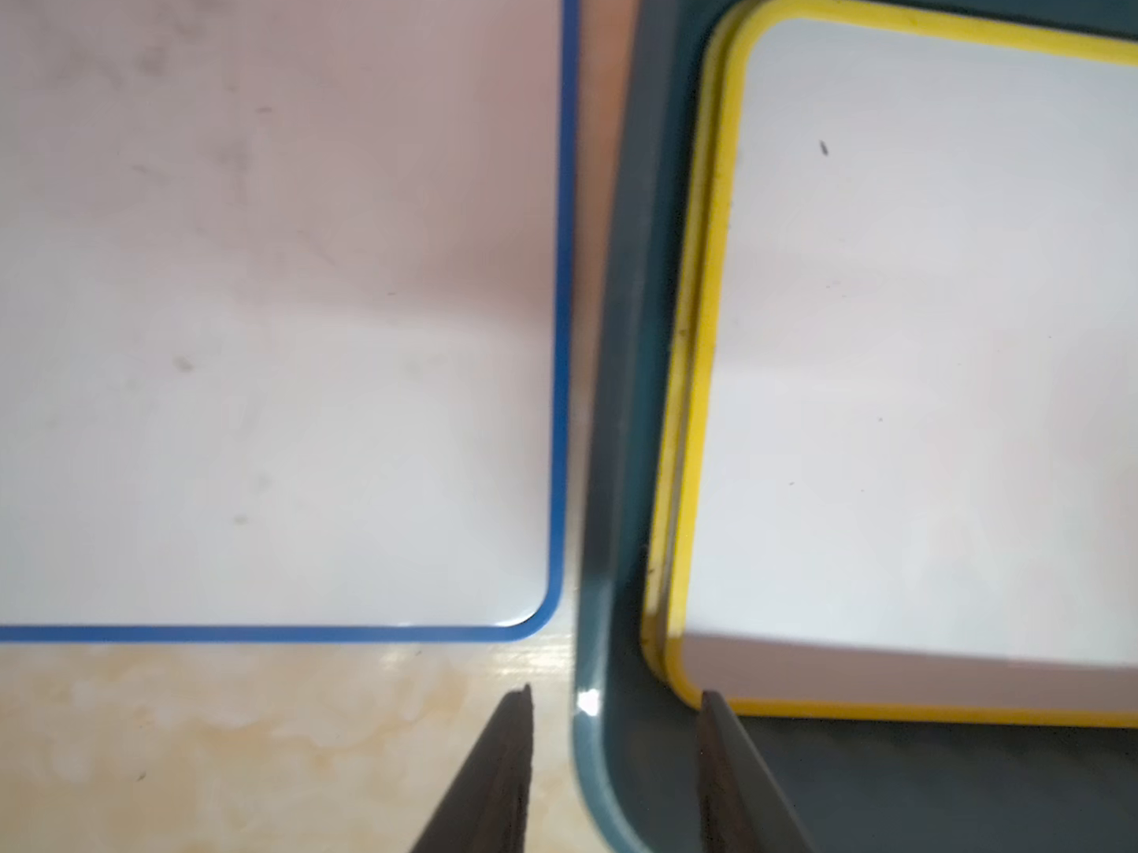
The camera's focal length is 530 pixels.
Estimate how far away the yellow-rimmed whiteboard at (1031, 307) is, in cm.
17.3
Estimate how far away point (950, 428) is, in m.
0.177
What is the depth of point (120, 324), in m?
0.166
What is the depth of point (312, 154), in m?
0.162
